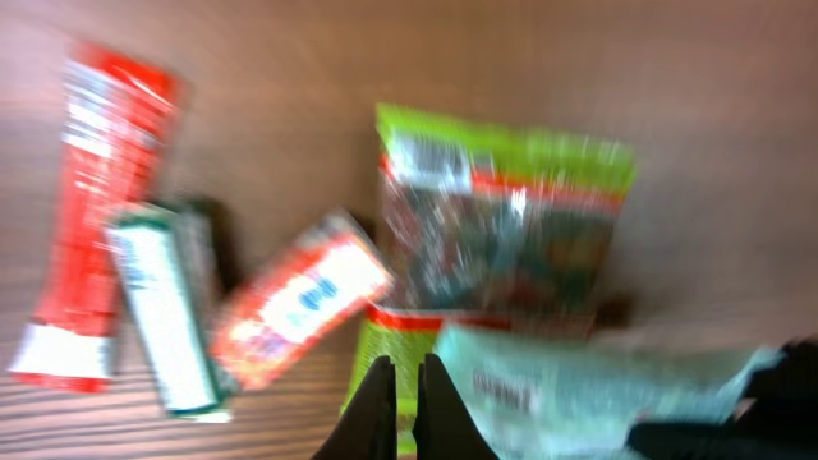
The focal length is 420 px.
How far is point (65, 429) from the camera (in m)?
0.21
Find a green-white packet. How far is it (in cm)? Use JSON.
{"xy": [557, 396], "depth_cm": 17.7}
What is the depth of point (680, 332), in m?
0.27
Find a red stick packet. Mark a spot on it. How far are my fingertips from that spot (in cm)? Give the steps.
Where the fingertips would meet: pixel (405, 377), depth: about 9.5 cm
Red stick packet: pixel (120, 91), depth: about 17.6 cm
Ahead = object depth - fingertip depth = 17.6 - 9.5 = 8.1 cm
Right of the fingertips: about -12.3 cm
Down from the fingertips: about -9.4 cm
Distance = sqrt(ahead^2 + right^2 + down^2) = sqrt(8.1^2 + (-12.3)^2 + (-9.4)^2) = 17.5 cm
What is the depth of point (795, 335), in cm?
29.1
